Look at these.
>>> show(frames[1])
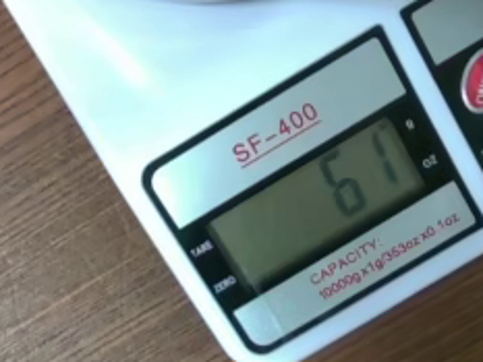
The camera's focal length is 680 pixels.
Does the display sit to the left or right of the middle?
Right.
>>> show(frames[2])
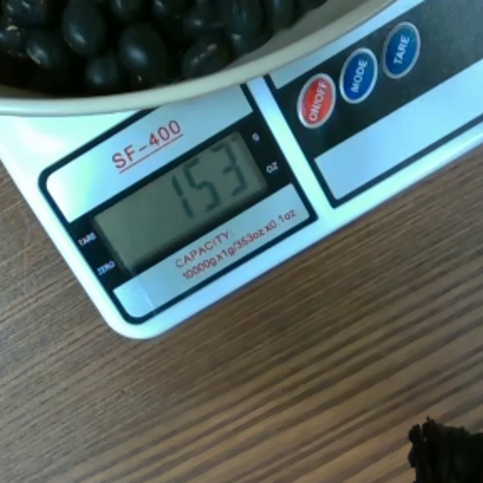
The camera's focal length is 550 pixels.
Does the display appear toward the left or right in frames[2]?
Left.
